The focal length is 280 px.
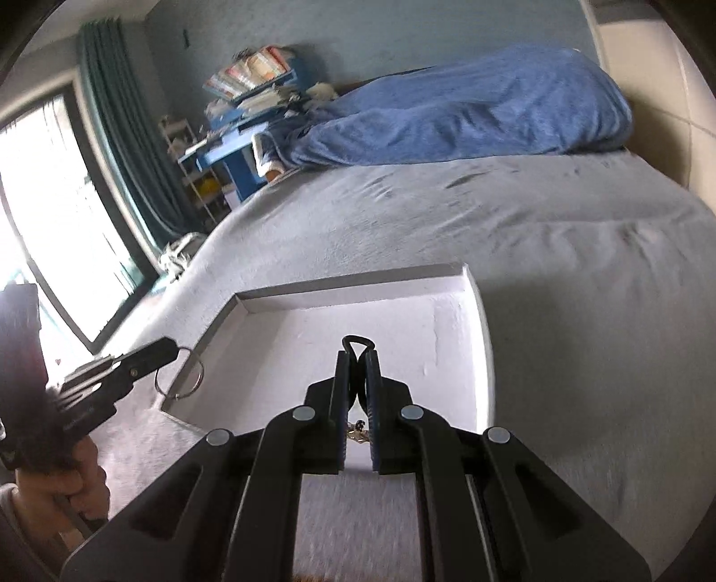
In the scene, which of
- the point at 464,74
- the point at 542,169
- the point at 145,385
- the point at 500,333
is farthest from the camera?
the point at 464,74

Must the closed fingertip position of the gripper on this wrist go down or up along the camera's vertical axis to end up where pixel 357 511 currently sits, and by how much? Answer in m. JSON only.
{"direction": "down", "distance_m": 0.109}

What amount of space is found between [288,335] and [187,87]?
7.735 feet

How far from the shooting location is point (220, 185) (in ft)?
6.46

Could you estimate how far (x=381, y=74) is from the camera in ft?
4.06

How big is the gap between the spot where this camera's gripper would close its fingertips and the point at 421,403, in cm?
9.3

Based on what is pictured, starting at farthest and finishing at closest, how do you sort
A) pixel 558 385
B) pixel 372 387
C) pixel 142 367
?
pixel 558 385 → pixel 142 367 → pixel 372 387

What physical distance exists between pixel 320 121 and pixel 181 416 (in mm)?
1182

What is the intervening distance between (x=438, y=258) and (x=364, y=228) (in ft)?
0.55

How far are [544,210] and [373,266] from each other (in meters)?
0.30

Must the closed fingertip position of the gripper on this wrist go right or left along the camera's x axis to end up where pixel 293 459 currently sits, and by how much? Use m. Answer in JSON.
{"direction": "left", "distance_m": 0.017}

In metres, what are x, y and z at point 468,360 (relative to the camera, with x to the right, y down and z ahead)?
(0.093, 0.054, 0.207)

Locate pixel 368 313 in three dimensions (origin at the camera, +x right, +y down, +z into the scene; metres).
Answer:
(0.015, 0.021, 0.289)

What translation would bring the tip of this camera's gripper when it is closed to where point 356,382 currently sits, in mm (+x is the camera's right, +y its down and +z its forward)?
(0, 1, -15)

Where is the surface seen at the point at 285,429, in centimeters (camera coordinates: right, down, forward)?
(-2.1, 4.0, 7.3)

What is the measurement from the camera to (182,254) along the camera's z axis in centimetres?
142.2

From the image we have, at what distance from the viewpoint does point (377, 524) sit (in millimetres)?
130

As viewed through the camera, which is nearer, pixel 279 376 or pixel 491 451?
pixel 491 451

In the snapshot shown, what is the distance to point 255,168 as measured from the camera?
184.3 centimetres

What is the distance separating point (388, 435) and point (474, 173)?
0.62 metres

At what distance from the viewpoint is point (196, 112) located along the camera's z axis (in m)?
1.55

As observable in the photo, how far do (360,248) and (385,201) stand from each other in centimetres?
17.1

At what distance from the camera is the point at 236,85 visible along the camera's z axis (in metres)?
1.25

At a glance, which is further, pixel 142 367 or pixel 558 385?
pixel 558 385

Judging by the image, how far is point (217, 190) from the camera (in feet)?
6.38

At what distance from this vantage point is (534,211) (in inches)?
14.10

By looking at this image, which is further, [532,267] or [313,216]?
[313,216]
